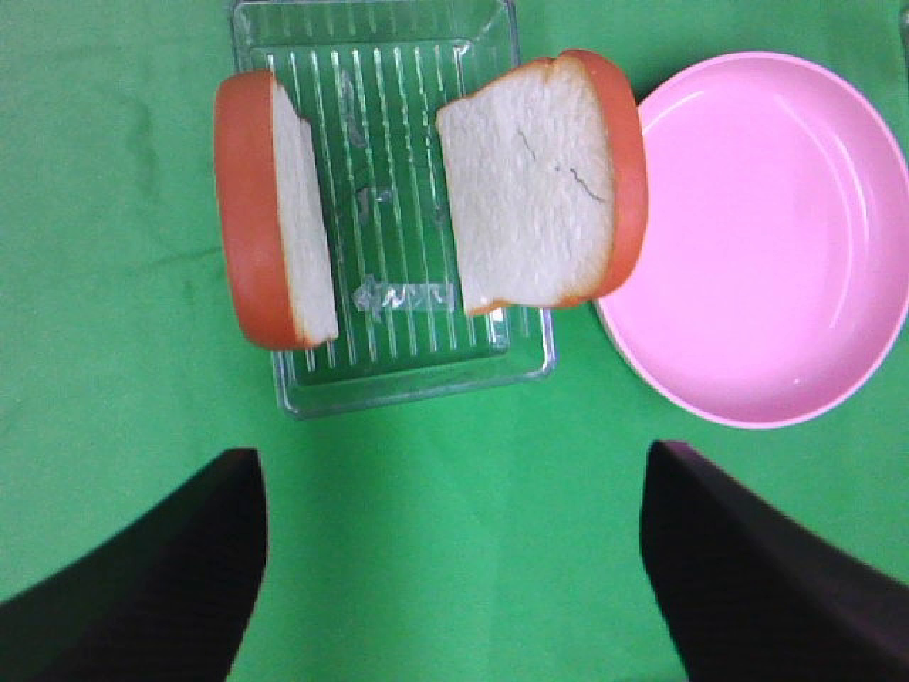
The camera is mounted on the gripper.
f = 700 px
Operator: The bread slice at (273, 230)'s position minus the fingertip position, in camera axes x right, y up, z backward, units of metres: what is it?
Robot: (-0.058, 0.057, -0.107)
